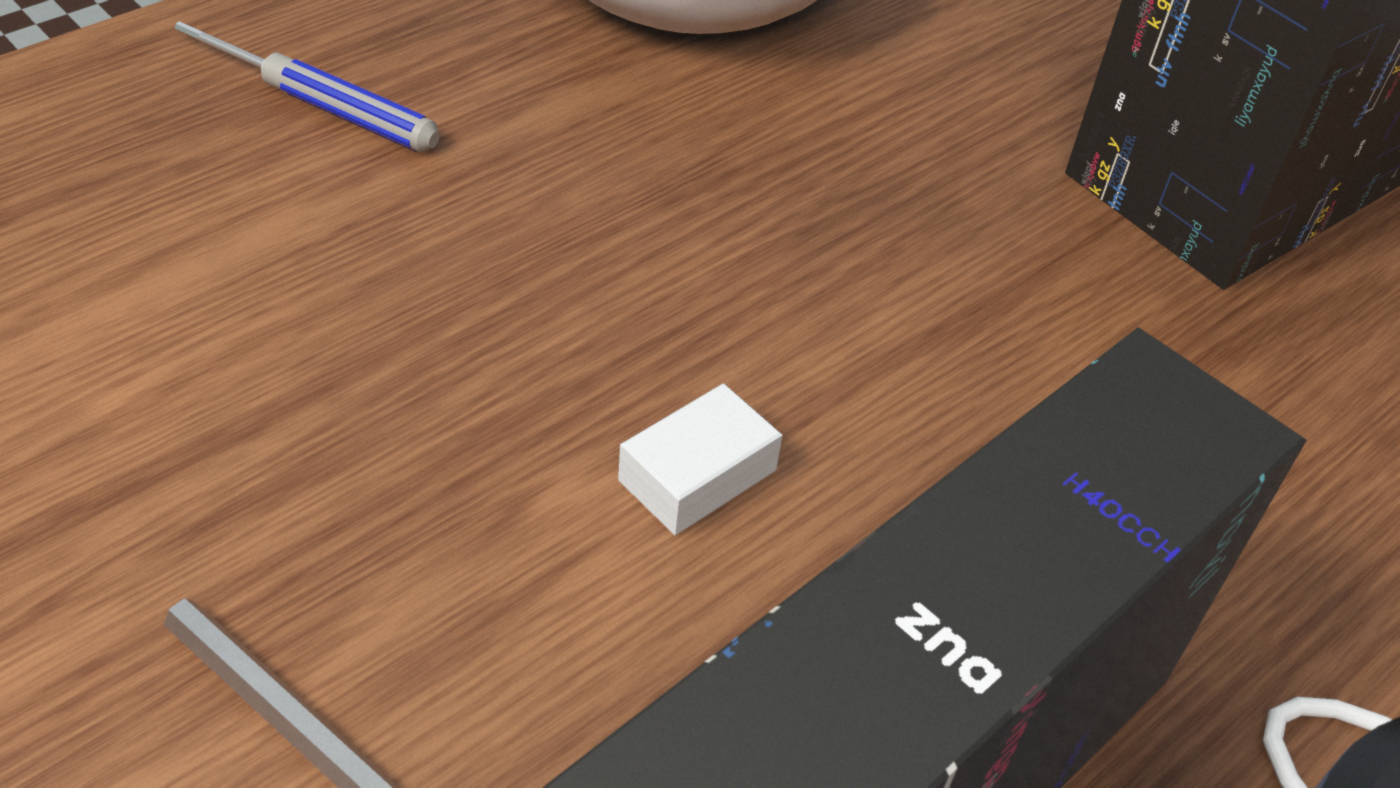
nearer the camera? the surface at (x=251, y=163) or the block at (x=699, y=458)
The block at (x=699, y=458), I think.
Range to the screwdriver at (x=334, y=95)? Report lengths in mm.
The camera is 437 millimetres from the screwdriver at (x=334, y=95).
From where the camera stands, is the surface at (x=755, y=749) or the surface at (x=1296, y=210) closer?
The surface at (x=755, y=749) is nearer the lens.
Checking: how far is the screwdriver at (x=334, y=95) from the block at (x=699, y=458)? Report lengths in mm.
Estimated: 177 millimetres.
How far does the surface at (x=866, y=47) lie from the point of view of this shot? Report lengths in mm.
The depth is 493 millimetres.
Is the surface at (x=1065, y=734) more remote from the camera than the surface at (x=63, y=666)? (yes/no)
No.
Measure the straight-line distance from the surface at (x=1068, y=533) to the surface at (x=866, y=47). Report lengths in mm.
Around 283 millimetres, point to point.
